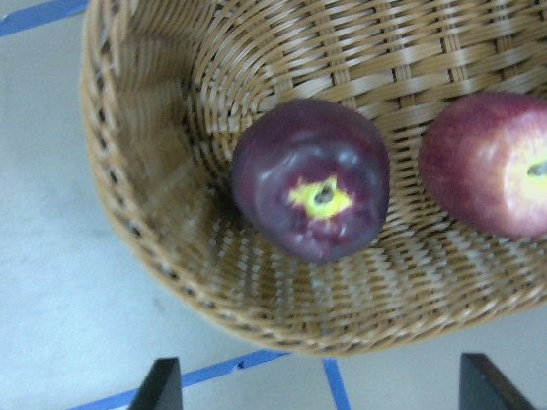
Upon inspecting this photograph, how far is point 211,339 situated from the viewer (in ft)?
0.99

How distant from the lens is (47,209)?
26.9 cm

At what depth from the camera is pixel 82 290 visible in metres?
0.28

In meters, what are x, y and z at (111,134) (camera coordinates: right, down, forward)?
(-0.069, -0.030, 0.197)

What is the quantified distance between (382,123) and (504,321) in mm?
168

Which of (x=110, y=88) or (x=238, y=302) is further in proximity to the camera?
(x=238, y=302)

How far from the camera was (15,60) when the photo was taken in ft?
0.81

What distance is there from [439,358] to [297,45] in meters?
0.23

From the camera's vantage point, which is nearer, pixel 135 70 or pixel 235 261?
pixel 135 70

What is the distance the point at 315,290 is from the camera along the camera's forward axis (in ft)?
0.85

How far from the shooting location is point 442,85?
0.26 metres

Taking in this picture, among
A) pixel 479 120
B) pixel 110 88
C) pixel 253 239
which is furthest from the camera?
pixel 253 239

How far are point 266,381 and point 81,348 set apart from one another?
12.2 centimetres

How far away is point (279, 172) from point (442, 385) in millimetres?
226

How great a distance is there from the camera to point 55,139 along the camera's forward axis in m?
0.26

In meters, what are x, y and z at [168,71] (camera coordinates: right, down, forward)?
(-0.054, -0.069, 0.238)

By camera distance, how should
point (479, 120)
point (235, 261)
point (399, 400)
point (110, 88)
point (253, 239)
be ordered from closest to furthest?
point (110, 88), point (479, 120), point (235, 261), point (253, 239), point (399, 400)

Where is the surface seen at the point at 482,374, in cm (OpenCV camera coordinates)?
(5.9, 4.8, 12.8)

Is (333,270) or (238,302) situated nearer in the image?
(238,302)

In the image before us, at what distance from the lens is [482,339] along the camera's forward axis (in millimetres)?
318

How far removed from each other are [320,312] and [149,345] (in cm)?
12.1

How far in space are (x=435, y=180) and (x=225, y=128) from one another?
0.12 m

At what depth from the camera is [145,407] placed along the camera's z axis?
0.12m
